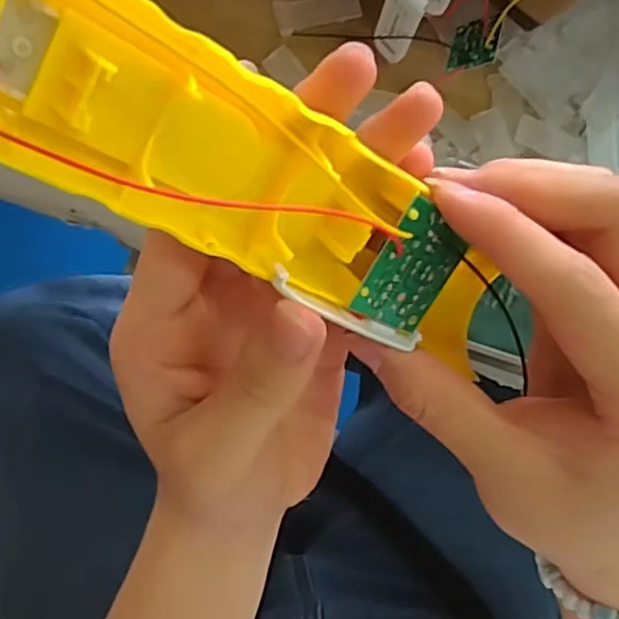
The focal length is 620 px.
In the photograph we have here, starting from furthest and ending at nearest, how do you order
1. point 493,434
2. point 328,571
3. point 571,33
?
point 328,571, point 571,33, point 493,434

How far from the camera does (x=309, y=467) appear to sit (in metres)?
0.227

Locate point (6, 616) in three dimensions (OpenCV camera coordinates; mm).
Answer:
(-223, 227, 451)

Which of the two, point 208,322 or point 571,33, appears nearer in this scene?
point 208,322

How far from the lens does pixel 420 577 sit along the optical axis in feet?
1.556

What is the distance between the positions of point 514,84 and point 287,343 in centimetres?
27.2

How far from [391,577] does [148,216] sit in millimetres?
413

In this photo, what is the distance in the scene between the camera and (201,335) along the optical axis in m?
0.184

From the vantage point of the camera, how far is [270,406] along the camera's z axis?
0.552 ft

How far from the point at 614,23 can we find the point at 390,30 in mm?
125

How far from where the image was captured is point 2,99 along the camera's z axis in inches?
5.19

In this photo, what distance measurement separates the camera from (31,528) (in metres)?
0.449

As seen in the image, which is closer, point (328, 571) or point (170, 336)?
point (170, 336)

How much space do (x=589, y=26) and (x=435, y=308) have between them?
0.766ft

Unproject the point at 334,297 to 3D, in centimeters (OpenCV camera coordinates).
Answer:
(0.7, -0.3, 17.3)

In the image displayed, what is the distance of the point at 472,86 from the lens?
36.3 cm

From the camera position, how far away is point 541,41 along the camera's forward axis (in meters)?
0.355

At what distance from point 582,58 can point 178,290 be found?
0.290m

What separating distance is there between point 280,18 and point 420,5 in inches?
3.58

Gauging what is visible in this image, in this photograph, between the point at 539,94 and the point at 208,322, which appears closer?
the point at 208,322

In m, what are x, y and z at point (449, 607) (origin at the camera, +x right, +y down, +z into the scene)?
(0.102, 0.217, 0.443)

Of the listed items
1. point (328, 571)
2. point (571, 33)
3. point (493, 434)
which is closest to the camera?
point (493, 434)

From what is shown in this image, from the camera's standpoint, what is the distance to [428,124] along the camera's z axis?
162 mm
